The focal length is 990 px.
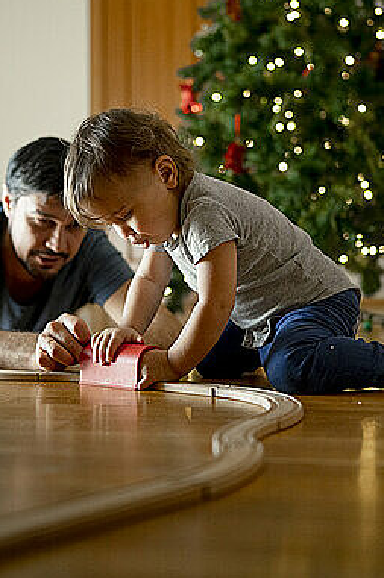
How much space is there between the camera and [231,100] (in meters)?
3.27

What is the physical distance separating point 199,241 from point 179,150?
18cm

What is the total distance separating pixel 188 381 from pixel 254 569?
106 centimetres

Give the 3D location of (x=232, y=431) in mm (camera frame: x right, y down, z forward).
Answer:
(47, 164, 1149)

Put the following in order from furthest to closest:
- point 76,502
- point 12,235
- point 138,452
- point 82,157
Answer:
point 12,235, point 82,157, point 138,452, point 76,502

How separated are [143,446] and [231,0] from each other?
8.31 ft

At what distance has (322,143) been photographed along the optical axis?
3.27m

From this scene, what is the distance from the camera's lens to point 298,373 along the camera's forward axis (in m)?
1.61

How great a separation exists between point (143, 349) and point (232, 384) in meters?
0.20

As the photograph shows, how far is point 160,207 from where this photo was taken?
5.22 feet

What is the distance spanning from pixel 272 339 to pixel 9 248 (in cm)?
64

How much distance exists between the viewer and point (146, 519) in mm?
815

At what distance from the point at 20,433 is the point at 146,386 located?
1.39 ft

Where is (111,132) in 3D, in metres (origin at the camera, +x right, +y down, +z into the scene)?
(-0.13, -0.25, 1.57)

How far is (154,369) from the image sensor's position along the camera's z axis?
5.27 feet

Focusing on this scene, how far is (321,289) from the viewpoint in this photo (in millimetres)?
1805

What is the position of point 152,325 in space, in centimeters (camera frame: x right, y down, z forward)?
(-8, 7, 200)

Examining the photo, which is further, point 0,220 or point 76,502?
point 0,220

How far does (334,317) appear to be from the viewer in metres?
1.77

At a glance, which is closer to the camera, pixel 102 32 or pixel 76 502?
pixel 76 502

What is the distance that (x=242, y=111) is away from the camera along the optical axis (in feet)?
10.8

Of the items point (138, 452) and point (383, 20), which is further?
point (383, 20)

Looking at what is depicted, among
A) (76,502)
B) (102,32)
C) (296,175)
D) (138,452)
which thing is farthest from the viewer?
(102,32)
